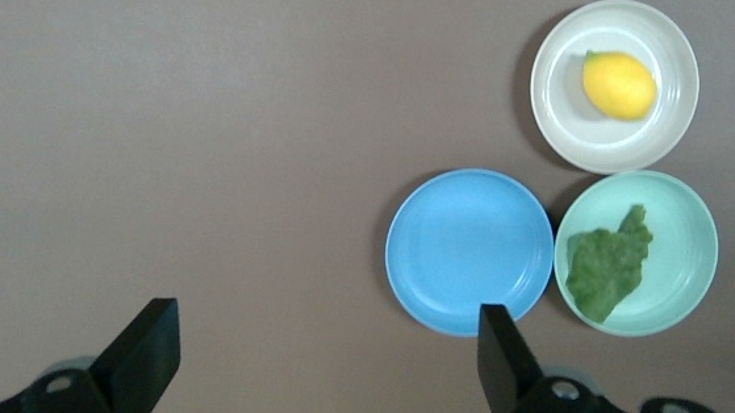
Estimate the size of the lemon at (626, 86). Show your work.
True span ≈ 7.4 cm
Opposite edges: (584, 86), (655, 86)
Span in pixels = 655 − 584 = 71 px
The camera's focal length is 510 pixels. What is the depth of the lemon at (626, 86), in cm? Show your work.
Depth = focal length × true span ÷ span in pixels = 510 × 7.4 ÷ 71 = 53.2 cm
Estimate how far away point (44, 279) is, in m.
0.601
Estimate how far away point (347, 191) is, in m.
0.606
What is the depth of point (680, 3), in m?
0.604
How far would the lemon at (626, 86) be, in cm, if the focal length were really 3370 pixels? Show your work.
Depth = focal length × true span ÷ span in pixels = 3370 × 7.4 ÷ 71 = 351.2 cm
